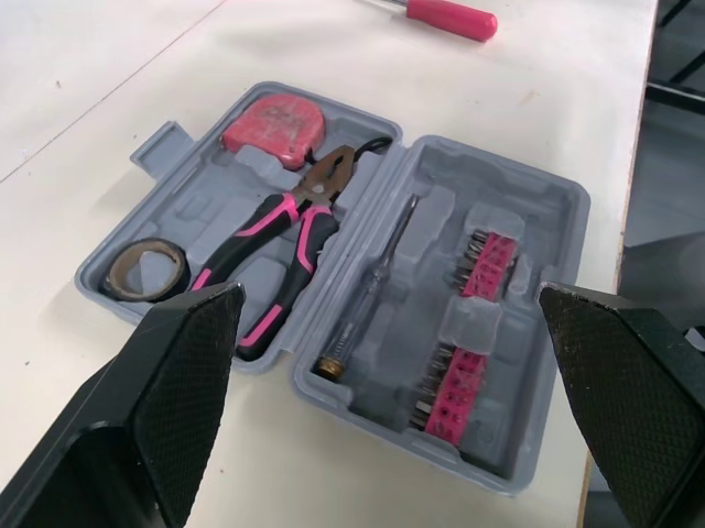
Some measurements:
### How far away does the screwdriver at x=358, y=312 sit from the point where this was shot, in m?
0.236 m

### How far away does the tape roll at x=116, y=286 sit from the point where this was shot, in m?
0.235 m

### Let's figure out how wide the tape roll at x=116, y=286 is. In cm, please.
4.4 cm

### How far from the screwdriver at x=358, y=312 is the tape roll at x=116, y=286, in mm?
132 mm

